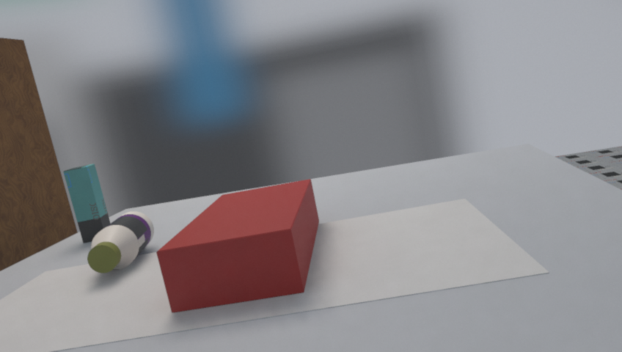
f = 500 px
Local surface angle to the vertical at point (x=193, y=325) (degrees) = 89
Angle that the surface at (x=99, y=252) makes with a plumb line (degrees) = 0
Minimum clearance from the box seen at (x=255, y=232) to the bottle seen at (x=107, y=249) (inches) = 3.6
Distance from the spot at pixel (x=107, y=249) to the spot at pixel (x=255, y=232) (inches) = 8.2
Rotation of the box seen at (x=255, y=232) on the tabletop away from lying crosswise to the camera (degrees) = 86
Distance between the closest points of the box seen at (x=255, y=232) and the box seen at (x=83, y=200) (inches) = 9.5
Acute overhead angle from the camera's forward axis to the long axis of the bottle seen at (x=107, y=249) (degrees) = 2
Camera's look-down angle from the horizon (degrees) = 9
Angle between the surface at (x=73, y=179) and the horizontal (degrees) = 90
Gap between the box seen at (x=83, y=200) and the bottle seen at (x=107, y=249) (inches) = 4.6
